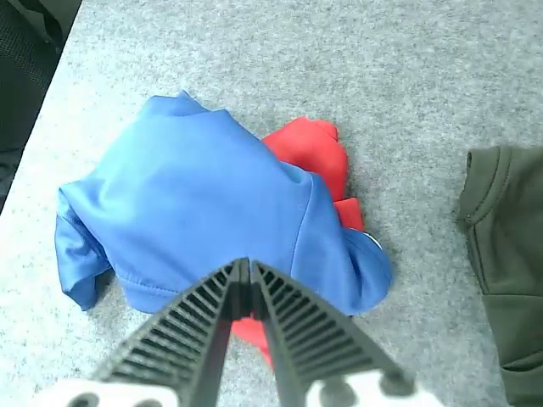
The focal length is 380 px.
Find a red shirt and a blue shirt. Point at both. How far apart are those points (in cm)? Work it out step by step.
Red shirt: at (309, 153), depth ≈ 30.2 cm
Blue shirt: at (195, 195), depth ≈ 26.8 cm
Difference in the image plane ≈ 9.0 cm
Depth difference = 30.2 - 26.8 = 3.4 cm
Total distance = √(difference in the image plane² + depth difference²) = √(9.0² + 3.4²) = 9.6 cm
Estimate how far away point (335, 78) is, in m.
0.36
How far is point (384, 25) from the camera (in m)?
0.36
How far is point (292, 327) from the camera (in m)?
0.10
